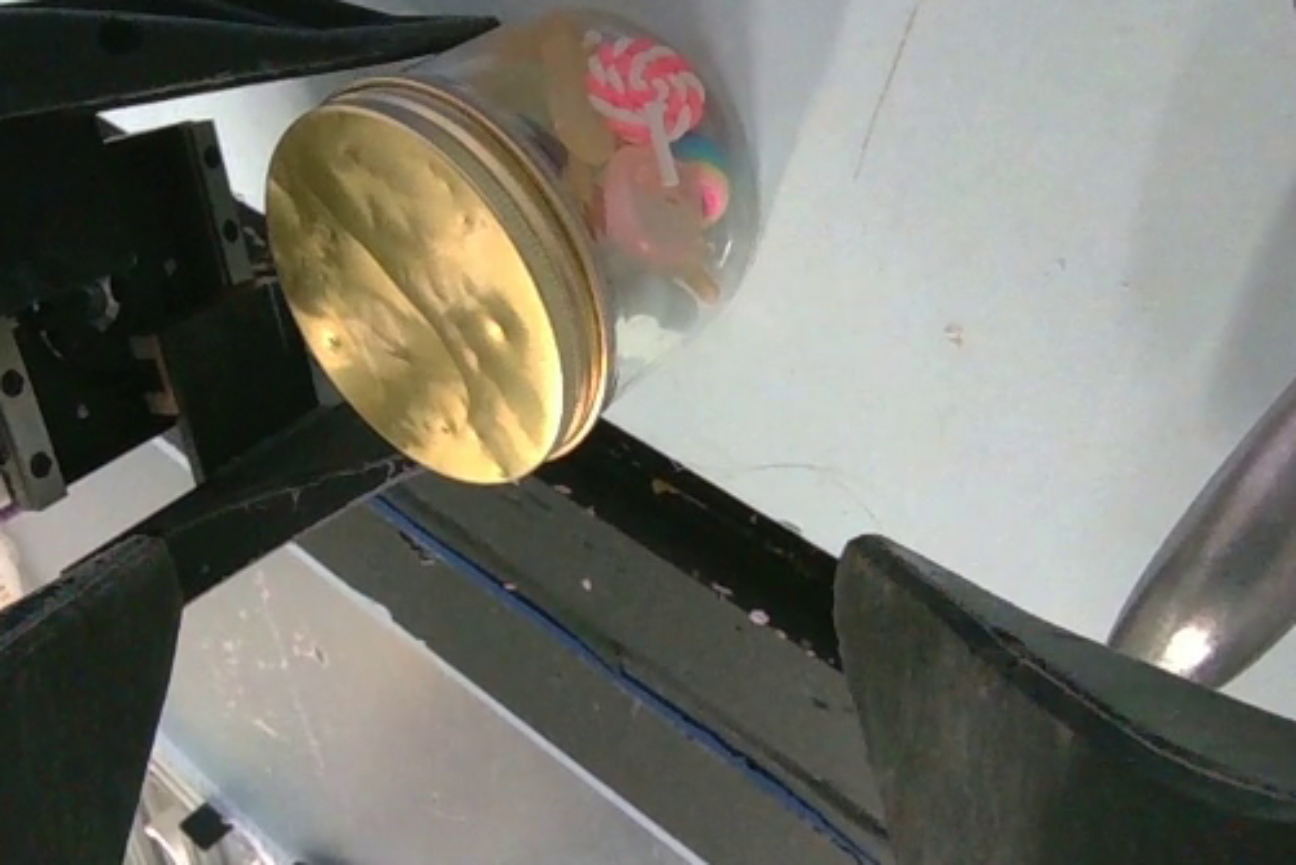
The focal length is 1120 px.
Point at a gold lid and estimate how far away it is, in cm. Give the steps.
Location: (427, 238)
Edges: (323, 106), (555, 454)
Apparent size = √((555 − 323)² + (454 − 106)²) = 418 px
True size ≈ 7.8 cm
Distance = focal length × true size ÷ apparent size = 1120 × 7.8 ÷ 418 = 20.9 cm
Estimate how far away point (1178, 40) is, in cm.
16.6
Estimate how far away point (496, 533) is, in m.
0.356
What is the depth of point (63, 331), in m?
0.263
